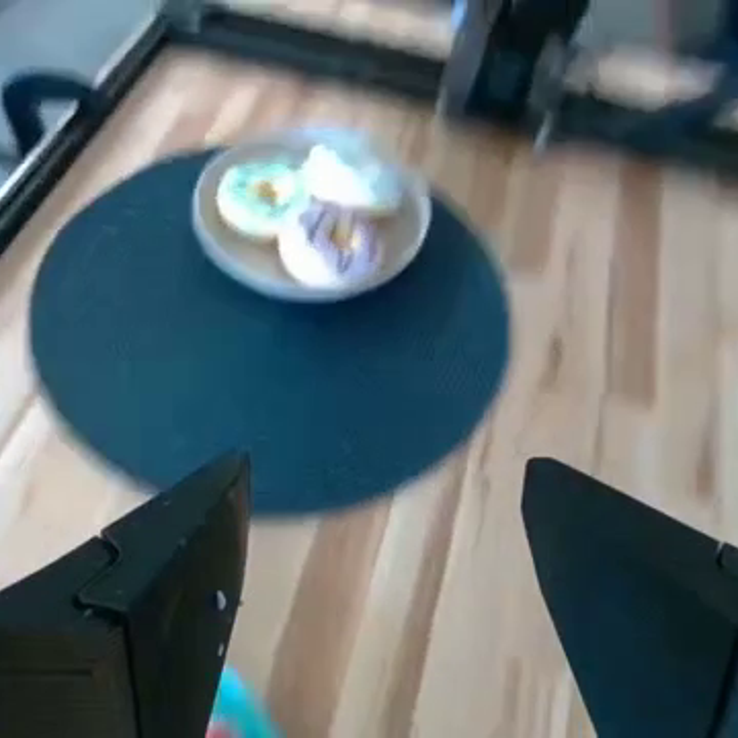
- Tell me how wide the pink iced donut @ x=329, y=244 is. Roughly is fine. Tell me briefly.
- I'd say 3 in.
